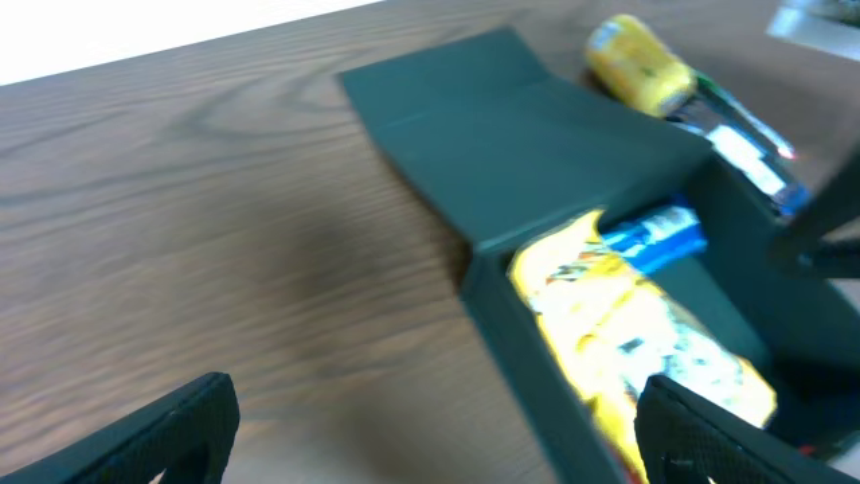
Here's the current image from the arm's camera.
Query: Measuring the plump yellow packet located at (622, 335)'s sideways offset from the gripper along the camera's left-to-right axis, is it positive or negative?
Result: Positive
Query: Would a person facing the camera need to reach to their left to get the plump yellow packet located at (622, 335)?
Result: Yes
